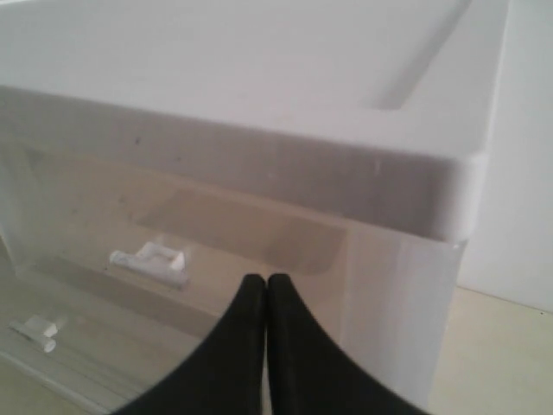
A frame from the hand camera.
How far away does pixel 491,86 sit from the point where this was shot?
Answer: 10.3 cm
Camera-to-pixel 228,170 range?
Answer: 9.4 cm
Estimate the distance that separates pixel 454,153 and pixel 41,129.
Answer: 10.6 cm
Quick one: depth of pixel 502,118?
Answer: 27.0 cm
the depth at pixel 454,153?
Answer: 7.2 cm
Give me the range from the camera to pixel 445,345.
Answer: 30.9 cm
